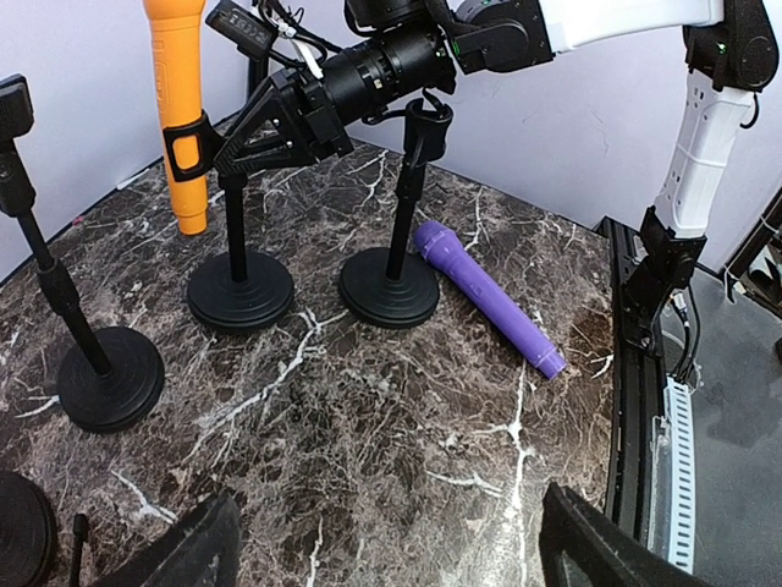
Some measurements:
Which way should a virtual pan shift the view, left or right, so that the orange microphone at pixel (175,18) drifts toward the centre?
Left.
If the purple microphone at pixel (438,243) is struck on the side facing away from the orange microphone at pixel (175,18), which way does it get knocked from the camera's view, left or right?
Left.
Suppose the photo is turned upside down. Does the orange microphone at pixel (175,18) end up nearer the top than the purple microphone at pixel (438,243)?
No.
